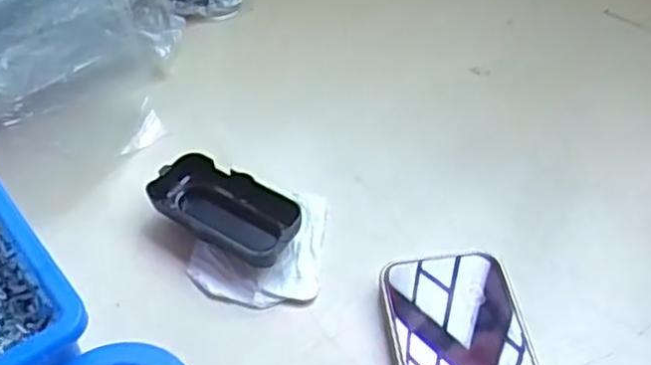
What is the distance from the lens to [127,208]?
517 mm

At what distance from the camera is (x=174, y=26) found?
0.645 m

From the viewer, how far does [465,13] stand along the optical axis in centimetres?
68.7

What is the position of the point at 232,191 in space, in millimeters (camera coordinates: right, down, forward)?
(-66, 6, 501)

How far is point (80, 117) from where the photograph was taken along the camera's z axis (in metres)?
0.524

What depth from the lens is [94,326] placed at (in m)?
0.448

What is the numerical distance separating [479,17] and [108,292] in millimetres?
434

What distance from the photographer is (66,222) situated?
50.9 centimetres

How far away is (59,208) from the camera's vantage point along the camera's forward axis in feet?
1.691

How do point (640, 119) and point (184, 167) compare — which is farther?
point (640, 119)

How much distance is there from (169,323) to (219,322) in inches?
1.24

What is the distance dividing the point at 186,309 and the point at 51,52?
22.2cm

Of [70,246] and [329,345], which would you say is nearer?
[329,345]

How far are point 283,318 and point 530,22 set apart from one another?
40.0cm

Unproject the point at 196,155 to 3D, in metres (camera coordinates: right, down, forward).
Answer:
(-0.094, -0.020, 0.513)

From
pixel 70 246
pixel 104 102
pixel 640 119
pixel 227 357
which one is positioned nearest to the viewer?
pixel 227 357

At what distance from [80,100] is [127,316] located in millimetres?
174

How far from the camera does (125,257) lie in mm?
488

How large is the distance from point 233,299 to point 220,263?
32 mm

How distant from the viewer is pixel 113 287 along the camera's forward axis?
47.2 cm

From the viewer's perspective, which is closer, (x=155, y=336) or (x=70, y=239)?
(x=155, y=336)

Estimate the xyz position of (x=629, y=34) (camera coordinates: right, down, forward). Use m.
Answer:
(0.274, -0.134, 0.639)

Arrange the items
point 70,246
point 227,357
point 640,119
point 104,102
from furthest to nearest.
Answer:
point 640,119 → point 104,102 → point 70,246 → point 227,357
